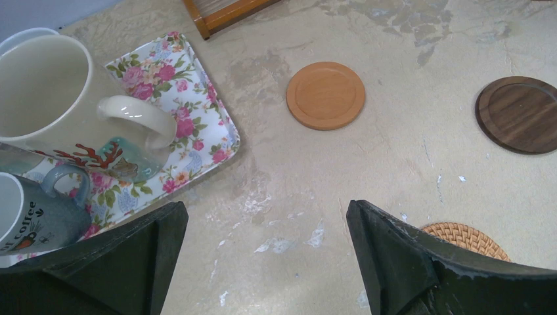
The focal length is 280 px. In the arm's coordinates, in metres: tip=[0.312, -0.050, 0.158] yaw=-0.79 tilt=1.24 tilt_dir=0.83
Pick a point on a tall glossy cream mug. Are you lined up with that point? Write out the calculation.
Tall glossy cream mug: pixel (70, 118)
Where the gripper would land if lowered vertically: (295, 242)
Offset right in the image ≈ -0.143 m
Offset up in the image ≈ 0.069 m
Image right, in the arm's axes = (cos(yaw), sin(yaw)) = (cos(-0.79), sin(-0.79)) = (0.704, -0.710)
Image up, in the arm's axes = (-sin(yaw), cos(yaw)) = (0.710, 0.704)
Move = offset right * image right + offset up * image up = -0.143 * (0.704, -0.710) + 0.069 * (0.710, 0.704) = (-0.052, 0.150) m
Goal = tip + move = (0.312, -0.050) + (-0.052, 0.150) = (0.260, 0.100) m
Length of the move = sqrt((-0.052)^2 + 0.150^2) = 0.159 m
Lined up (within 0.02 m)? 0.159 >= 0.02, so no
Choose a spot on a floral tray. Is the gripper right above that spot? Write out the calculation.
Floral tray: pixel (159, 72)
Where the gripper would land if lowered vertically: (295, 242)
Offset right in the image ≈ -0.176 m
Offset up in the image ≈ 0.218 m
Image right, in the arm's axes = (cos(yaw), sin(yaw)) = (cos(-0.79), sin(-0.79)) = (0.704, -0.710)
Image up, in the arm's axes = (-sin(yaw), cos(yaw)) = (0.710, 0.704)
Move = offset right * image right + offset up * image up = -0.176 * (0.704, -0.710) + 0.218 * (0.710, 0.704) = (0.031, 0.278) m
Goal = tip + move = (0.312, -0.050) + (0.031, 0.278) = (0.343, 0.228) m
Length of the move = sqrt(0.031^2 + 0.278^2) = 0.280 m
Lined up (within 0.02 m)? 0.280 >= 0.02, so no
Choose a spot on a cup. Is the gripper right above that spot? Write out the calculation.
Cup: pixel (45, 218)
Where the gripper would land if lowered vertically: (295, 242)
Offset right in the image ≈ -0.214 m
Offset up in the image ≈ 0.014 m
Image right, in the arm's axes = (cos(yaw), sin(yaw)) = (cos(-0.79), sin(-0.79)) = (0.704, -0.710)
Image up, in the arm's axes = (-sin(yaw), cos(yaw)) = (0.710, 0.704)
Move = offset right * image right + offset up * image up = -0.214 * (0.704, -0.710) + 0.014 * (0.710, 0.704) = (-0.141, 0.162) m
Goal = tip + move = (0.312, -0.050) + (-0.141, 0.162) = (0.171, 0.112) m
Length of the move = sqrt((-0.141)^2 + 0.162^2) = 0.215 m
Lined up (within 0.02 m)? 0.215 >= 0.02, so no
